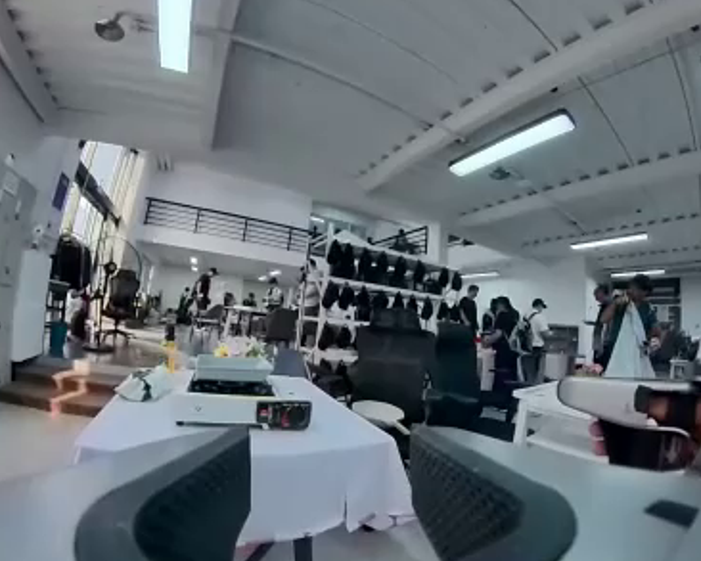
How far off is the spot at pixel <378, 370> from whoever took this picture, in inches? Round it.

70 inches

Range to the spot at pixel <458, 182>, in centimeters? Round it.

345 centimeters

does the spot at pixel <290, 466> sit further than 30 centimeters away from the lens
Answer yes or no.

yes

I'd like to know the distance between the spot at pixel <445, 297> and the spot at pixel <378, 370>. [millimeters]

2074 millimeters

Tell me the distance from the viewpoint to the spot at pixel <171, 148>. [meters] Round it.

2.61 meters

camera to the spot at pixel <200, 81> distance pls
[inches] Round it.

78 inches

